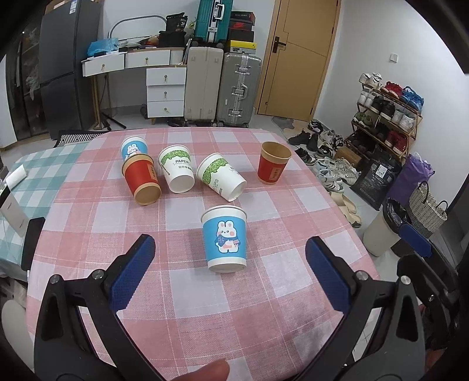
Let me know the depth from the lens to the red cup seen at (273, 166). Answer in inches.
15.4in

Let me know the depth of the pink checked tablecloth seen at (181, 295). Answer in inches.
8.5in

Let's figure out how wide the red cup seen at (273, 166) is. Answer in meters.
0.063m

